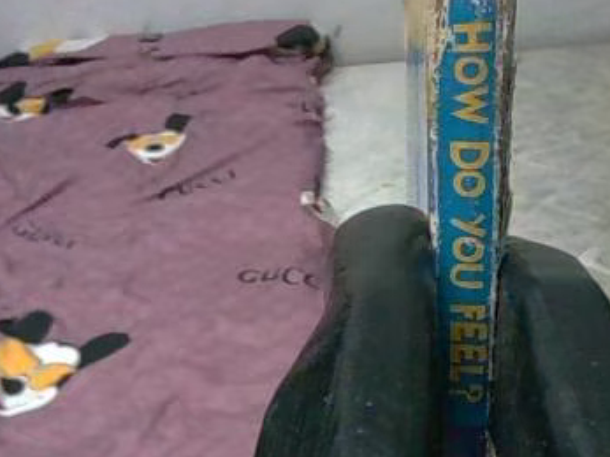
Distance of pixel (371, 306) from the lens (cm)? approx. 8 centimetres
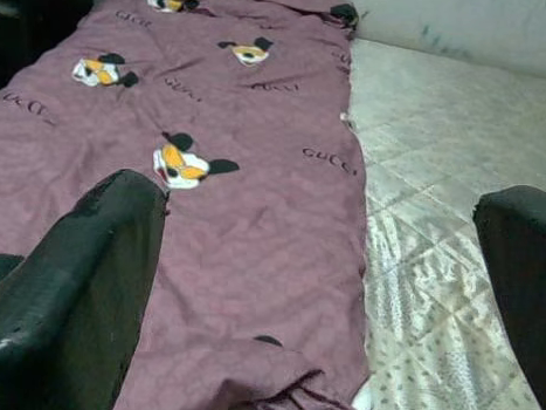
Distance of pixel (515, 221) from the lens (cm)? approx. 9 centimetres
